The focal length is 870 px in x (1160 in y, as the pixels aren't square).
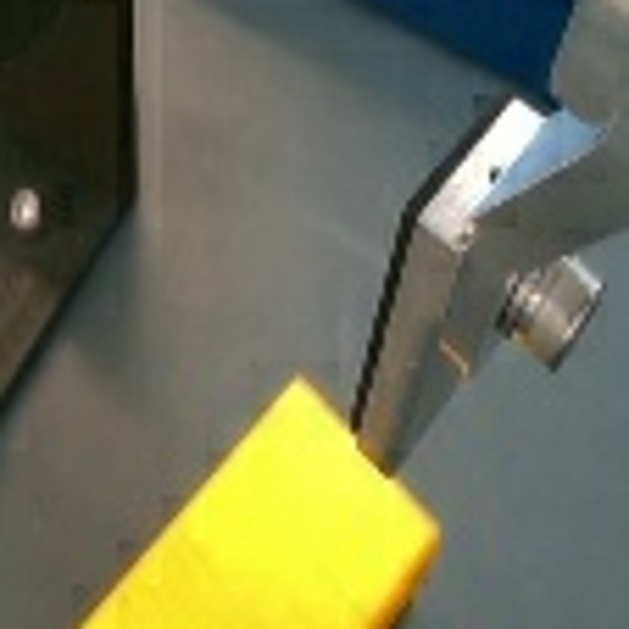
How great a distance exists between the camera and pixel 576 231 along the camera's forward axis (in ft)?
0.360

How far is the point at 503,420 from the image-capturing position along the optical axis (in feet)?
0.886

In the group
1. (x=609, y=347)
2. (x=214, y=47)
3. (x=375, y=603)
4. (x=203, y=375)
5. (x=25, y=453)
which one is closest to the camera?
(x=375, y=603)

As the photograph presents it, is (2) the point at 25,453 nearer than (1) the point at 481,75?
Yes

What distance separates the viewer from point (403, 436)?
140 mm

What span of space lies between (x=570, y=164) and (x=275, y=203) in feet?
0.637

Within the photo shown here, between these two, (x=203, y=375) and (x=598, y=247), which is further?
(x=598, y=247)

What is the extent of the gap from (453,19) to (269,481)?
170mm

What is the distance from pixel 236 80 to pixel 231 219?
0.050 meters

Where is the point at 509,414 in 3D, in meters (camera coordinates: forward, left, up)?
(0.271, -0.056, -0.023)

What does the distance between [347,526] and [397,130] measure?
0.448 feet

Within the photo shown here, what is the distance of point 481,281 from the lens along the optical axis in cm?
11.9

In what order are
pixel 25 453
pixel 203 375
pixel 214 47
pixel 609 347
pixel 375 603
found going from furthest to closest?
1. pixel 214 47
2. pixel 609 347
3. pixel 203 375
4. pixel 25 453
5. pixel 375 603

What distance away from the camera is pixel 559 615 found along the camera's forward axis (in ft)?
0.802

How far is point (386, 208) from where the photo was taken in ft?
0.985

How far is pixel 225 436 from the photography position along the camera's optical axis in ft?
0.828

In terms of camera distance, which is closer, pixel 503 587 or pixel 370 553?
pixel 370 553

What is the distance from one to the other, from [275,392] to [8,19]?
0.130 metres

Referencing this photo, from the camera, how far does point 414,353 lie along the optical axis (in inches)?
5.09

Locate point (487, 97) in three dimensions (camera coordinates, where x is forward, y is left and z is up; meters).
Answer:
(0.331, -0.060, 0.058)

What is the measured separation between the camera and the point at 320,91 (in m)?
0.321

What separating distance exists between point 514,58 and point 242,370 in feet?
0.452

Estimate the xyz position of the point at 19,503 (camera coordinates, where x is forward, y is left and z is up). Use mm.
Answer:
(232, 82, -40)
